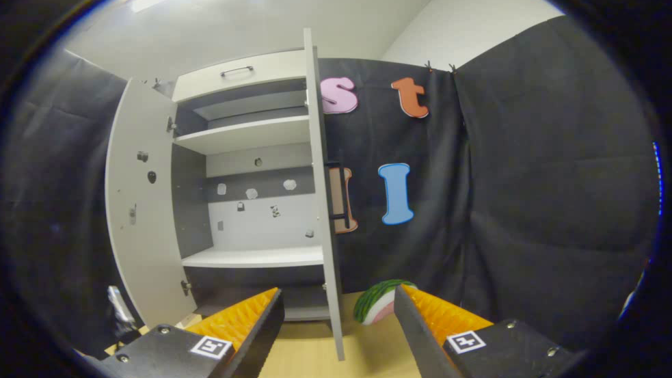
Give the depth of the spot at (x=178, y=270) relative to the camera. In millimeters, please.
502
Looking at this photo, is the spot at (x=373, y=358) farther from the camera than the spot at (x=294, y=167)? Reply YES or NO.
NO
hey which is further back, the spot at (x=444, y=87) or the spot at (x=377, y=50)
spot at (x=377, y=50)
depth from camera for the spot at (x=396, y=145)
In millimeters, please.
999
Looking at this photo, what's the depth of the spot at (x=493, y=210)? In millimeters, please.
881
